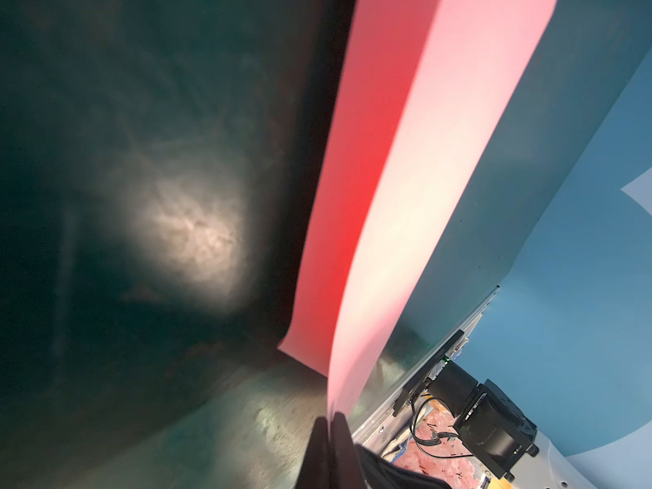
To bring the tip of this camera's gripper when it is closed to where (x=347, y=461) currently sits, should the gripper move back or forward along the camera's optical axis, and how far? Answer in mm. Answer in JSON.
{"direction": "back", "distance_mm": 24}

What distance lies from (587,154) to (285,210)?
605mm

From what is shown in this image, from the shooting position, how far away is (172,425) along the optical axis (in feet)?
0.247

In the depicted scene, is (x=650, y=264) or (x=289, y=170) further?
(x=650, y=264)

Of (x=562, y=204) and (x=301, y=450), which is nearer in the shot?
(x=301, y=450)

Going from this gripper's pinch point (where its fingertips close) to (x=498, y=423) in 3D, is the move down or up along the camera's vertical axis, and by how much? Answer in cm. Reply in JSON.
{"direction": "down", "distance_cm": 17.0}

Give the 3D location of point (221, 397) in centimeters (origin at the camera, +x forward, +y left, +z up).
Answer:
(8.5, 3.3, -4.5)

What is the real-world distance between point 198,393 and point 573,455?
874mm

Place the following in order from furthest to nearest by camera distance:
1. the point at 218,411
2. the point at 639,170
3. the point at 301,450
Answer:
the point at 639,170 → the point at 301,450 → the point at 218,411

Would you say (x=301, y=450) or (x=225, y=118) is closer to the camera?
(x=225, y=118)

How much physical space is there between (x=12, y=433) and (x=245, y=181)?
58mm

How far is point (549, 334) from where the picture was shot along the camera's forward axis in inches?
22.19

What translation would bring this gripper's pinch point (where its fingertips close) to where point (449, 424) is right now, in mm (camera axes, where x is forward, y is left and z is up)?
(357, -210, -232)

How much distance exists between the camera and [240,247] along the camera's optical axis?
62mm

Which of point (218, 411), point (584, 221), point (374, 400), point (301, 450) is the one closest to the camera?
point (218, 411)

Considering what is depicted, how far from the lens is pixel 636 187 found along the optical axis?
1.429 feet

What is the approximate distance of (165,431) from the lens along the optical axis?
0.245 feet

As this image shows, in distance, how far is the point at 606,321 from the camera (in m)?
0.500

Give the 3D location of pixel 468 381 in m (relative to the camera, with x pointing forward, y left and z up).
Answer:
(0.399, -0.215, -0.193)

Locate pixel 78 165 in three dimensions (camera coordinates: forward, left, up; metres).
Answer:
(0.037, 0.032, 0.010)

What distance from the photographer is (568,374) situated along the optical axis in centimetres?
55.8

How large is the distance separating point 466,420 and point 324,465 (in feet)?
1.365

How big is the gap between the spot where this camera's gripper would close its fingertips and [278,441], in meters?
0.070

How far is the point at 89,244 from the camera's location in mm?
42

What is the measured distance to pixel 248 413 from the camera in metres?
0.102

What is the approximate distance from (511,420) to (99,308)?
1.562 feet
